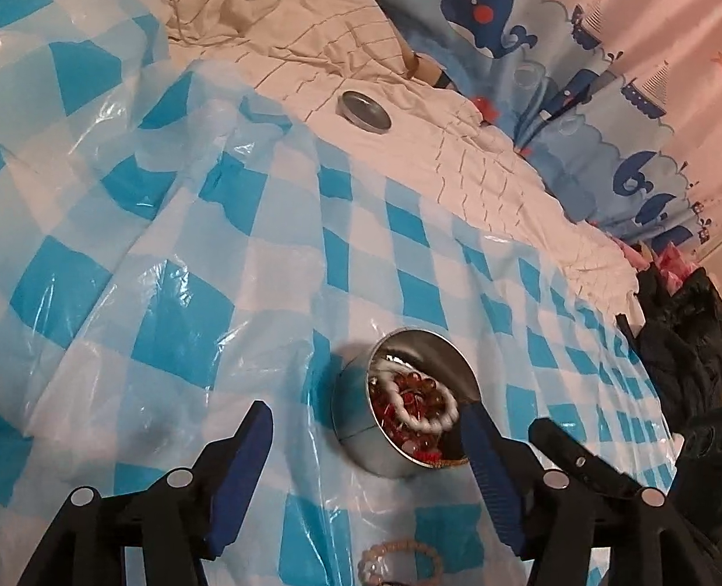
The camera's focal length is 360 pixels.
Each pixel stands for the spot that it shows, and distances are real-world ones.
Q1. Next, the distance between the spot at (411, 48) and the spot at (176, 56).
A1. About 65.8 centimeters.

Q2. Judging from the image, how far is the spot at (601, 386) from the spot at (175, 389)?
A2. About 58.0 centimeters.

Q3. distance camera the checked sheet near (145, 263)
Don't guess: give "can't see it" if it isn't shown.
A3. About 16.5 centimeters.

